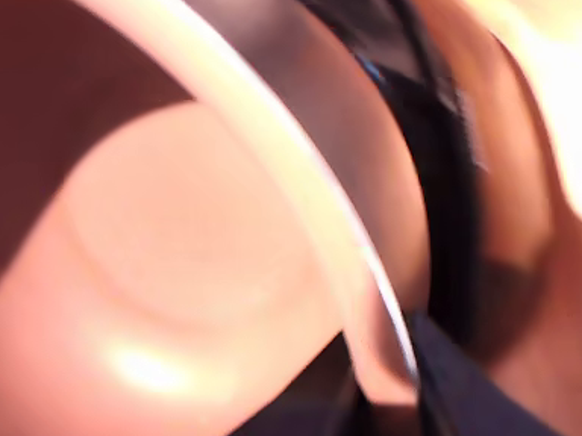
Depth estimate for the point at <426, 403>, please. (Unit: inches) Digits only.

3.9

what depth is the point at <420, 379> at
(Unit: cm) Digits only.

10.4

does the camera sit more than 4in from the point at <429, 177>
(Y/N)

Y

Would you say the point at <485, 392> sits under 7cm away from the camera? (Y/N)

N

